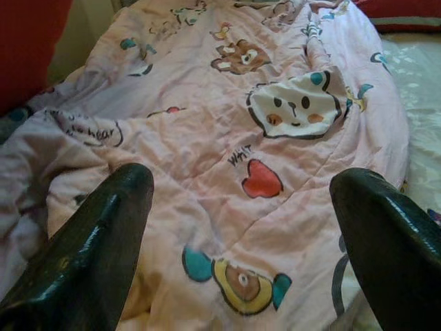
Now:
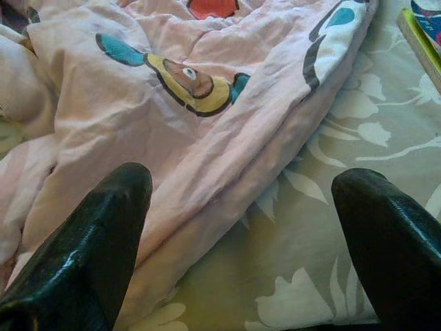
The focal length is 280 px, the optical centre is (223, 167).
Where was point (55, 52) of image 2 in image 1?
[154, 270]
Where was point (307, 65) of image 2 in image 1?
[336, 282]
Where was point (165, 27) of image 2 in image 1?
[224, 208]
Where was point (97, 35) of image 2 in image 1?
[183, 254]
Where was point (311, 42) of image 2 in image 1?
[341, 251]
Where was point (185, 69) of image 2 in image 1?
[240, 277]
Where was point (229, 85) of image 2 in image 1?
[271, 283]
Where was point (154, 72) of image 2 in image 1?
[219, 290]
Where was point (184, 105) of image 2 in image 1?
[237, 312]
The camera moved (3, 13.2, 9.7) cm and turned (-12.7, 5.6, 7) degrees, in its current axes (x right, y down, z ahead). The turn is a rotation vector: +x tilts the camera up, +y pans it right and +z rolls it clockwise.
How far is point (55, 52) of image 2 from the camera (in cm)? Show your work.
Match in image 1: (154, 270)
Lens distortion: small
With the camera's turn undone = (154, 270) rotated by (12.7, -5.6, -7) degrees = (138, 215)
Parallax in y = 215 - 52 = 163 px
Pixels from centre = 215 - 167 = 48 px
Depth = (focal length * move down - pixels from centre * move ahead) / parallax = (280 * 13.2 - 48 * 9.7) / 163 = (3696 - 465.6) / 163 = 3230.4 / 163 = 19.8 cm
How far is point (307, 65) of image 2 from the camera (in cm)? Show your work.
Match in image 1: (336, 282)
Lens distortion: small
With the camera's turn undone = (336, 282) rotated by (12.7, -5.6, -7) degrees = (308, 201)
Parallax in y = 201 - 65 = 136 px
Pixels from centre = 201 - 167 = 34 px
Depth = (focal length * move down - pixels from centre * move ahead) / parallax = (280 * 13.2 - 34 * 9.7) / 136 = (3696 - 329.8) / 136 = 3366.2 / 136 = 24.8 cm
